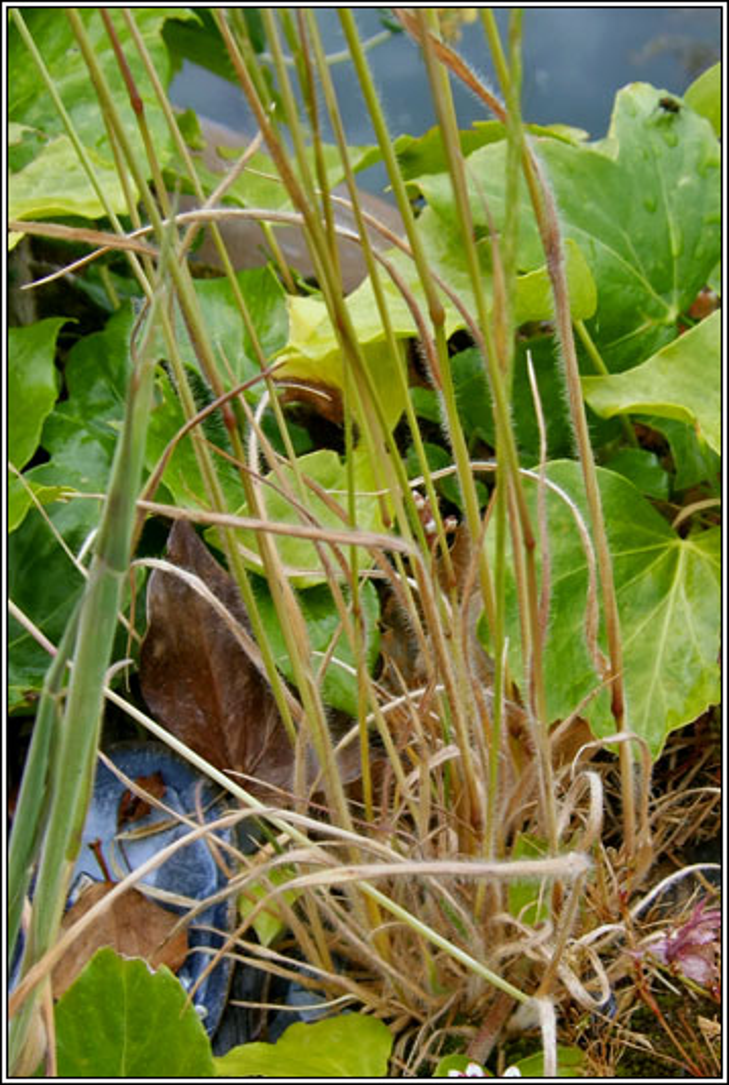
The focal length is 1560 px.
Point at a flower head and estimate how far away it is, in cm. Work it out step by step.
Location: (693, 945)
Endpoints: (683, 974), (705, 902)
Apparent size = sqrt((705 - 683)**2 + (974 - 902)**2) = 75 px
Physical size ~ 1.7 cm
Depth = focal length * physical size / apparent size = 1560 * 1.7 / 75 = 35.4 cm
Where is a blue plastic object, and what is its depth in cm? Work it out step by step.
Location: (176, 868)
Endpoints: (123, 744), (216, 1026)
Apparent size = sqrt((216 - 123)**2 + (1026 - 744)**2) = 297 px
Physical size ~ 7.8 cm
Depth = focal length * physical size / apparent size = 1560 * 7.8 / 297 = 41.0 cm
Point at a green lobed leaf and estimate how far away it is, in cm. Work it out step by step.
Location: (367, 318)
Endpoints: (282, 355), (583, 257)
Apparent size = sqrt((583 - 282)**2 + (355 - 257)**2) = 317 px
Physical size ~ 8.5 cm
Depth = focal length * physical size / apparent size = 1560 * 8.5 / 317 = 41.8 cm
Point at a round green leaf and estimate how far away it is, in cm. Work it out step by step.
Location: (644, 611)
Endpoints: (577, 465), (658, 754)
Apparent size = sqrt((658 - 577)**2 + (754 - 465)**2) = 300 px
Physical size ~ 7.9 cm
Depth = focal length * physical size / apparent size = 1560 * 7.9 / 300 = 41.1 cm
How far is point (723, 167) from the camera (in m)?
0.454
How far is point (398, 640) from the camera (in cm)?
42.9
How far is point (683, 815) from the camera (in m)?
0.423
